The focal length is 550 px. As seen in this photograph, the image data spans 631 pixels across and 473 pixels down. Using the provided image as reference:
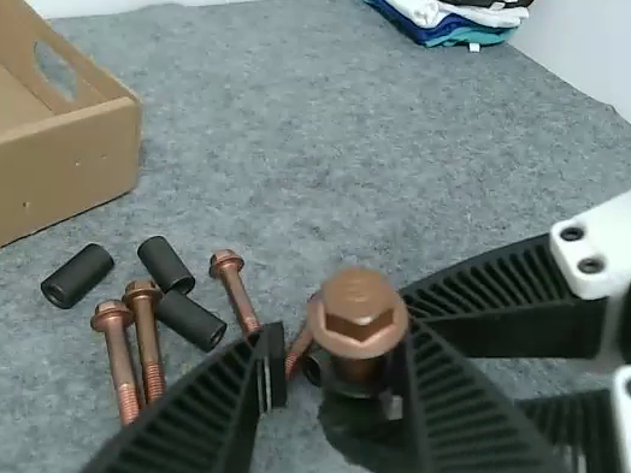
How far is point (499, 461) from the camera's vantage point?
7.6 centimetres

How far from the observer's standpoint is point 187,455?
89 mm

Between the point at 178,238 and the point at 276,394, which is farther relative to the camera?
the point at 178,238

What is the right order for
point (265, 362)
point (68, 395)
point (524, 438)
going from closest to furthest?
point (524, 438)
point (265, 362)
point (68, 395)

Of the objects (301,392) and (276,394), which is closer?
(276,394)

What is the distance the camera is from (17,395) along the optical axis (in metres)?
0.213

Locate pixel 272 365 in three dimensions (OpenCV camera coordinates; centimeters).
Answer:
(-0.9, 2.8, 11.9)

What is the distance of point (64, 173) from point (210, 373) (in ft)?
0.630

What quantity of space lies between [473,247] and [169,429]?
26.8cm

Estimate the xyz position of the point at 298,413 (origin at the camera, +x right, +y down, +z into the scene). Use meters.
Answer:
(-0.008, 0.077, 0.237)

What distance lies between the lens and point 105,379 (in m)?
0.225

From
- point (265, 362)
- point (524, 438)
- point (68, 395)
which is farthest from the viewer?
point (68, 395)

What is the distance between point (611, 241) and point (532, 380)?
16.8 cm

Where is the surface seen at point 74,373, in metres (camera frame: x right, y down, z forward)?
(-0.099, 0.056, 0.224)

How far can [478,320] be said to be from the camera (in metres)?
0.141

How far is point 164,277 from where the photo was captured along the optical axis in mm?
242

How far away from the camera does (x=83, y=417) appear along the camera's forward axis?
214 mm

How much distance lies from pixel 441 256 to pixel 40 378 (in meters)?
0.213

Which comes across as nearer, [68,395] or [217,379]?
[217,379]

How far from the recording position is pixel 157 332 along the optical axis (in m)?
0.231

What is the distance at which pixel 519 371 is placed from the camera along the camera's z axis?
0.943ft

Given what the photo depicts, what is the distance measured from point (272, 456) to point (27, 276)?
0.452 feet

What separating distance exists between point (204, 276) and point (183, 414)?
0.575 ft
